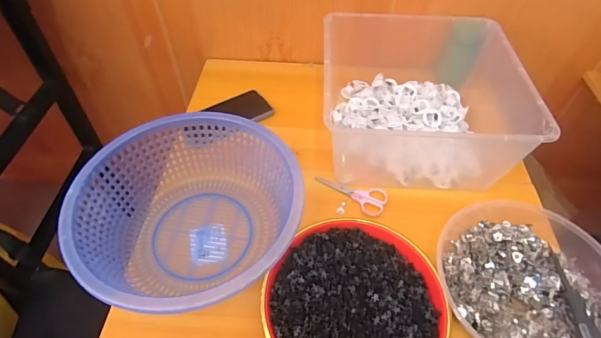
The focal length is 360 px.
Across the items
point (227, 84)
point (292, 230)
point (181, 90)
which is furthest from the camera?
point (181, 90)

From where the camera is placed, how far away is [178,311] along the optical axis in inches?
13.82

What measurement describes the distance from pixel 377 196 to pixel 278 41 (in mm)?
402

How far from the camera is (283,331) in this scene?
0.411 m

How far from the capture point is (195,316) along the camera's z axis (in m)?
0.438

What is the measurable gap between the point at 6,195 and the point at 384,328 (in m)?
1.102

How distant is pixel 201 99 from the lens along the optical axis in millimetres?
710

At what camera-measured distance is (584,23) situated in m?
0.705

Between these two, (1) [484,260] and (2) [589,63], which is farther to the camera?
(2) [589,63]

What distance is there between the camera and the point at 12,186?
1033 millimetres

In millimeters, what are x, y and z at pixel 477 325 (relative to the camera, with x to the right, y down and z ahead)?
(212, 187, 433)

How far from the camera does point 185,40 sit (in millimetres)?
772

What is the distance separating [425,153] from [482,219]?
0.433 feet

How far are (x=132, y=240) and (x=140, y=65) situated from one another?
0.491m

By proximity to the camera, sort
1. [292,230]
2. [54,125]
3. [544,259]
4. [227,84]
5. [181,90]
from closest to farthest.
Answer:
[292,230]
[544,259]
[227,84]
[181,90]
[54,125]

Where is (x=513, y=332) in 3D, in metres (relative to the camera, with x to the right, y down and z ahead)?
(0.255, 0.195, 0.433)

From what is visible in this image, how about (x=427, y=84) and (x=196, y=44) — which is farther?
(x=196, y=44)

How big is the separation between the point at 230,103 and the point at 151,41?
10.19 inches

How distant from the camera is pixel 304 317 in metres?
0.421

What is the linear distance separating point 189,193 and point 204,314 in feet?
0.662

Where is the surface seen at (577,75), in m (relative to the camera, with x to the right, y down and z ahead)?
(0.587, -0.197, 0.776)

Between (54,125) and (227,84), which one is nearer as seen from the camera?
(227,84)

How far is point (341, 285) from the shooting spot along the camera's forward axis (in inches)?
17.70
